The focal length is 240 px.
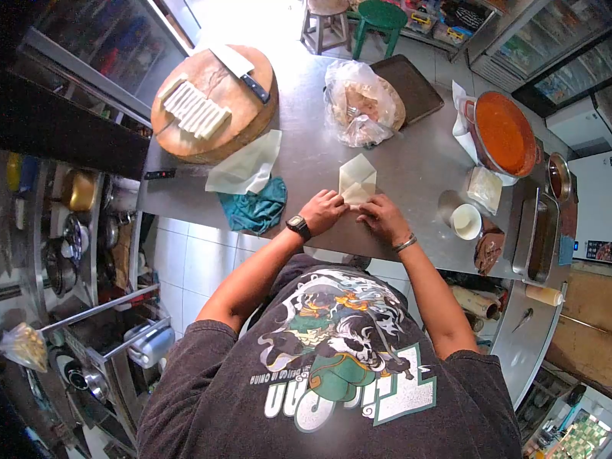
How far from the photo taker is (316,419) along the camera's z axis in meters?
0.166

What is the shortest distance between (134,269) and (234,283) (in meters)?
1.197

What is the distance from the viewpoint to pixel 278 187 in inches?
23.79

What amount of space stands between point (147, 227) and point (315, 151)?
140.7cm

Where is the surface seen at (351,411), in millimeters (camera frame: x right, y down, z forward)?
(40, 178, 176)

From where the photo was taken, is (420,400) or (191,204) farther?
(191,204)

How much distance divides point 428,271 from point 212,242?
4.174 ft

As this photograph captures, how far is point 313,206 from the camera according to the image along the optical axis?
20.78 inches

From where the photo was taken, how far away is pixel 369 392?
0.666ft

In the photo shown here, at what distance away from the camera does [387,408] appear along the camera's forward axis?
175 mm

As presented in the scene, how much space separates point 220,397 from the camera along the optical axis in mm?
179

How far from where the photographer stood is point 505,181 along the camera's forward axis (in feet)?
1.757

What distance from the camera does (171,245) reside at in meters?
1.425

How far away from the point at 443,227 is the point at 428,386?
19.65 inches

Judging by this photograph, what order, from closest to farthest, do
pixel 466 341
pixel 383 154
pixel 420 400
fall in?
pixel 420 400
pixel 466 341
pixel 383 154

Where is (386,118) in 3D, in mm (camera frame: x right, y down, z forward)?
(198, -284, 524)

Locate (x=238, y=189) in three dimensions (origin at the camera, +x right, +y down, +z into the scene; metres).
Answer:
(-0.180, -0.106, 0.604)

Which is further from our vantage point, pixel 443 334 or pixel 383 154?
pixel 383 154

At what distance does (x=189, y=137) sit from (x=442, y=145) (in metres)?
0.714

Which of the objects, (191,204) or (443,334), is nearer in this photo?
(443,334)

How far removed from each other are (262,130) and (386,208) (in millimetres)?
389

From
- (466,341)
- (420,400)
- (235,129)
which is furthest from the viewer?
(235,129)

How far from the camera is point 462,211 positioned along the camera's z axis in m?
0.524
